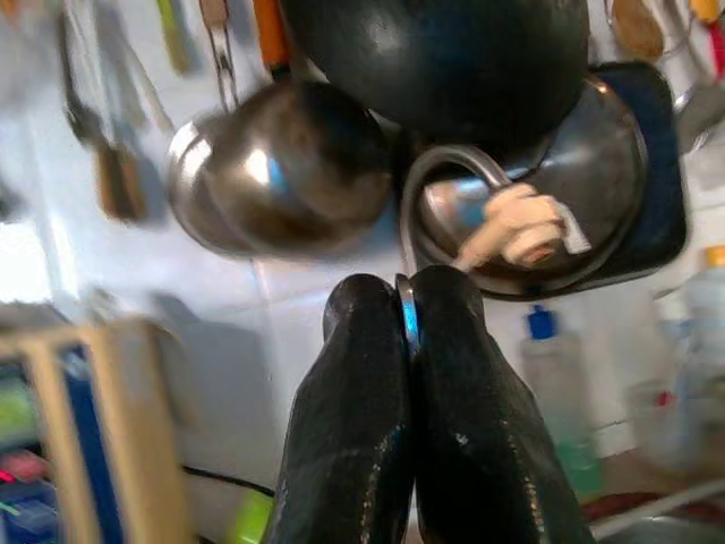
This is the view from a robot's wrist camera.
Please tell me the depth of pixel (393, 180) as seen from the camera. A rough figure will do. Spell it out.

Fifty centimetres.

How far is pixel (404, 73) from where the picture was taken? A rough figure will do. Spell it out.

Thirty-four centimetres.

Which has more distance from the camera: pixel (102, 447) or pixel (171, 333)?

Pixel (171, 333).

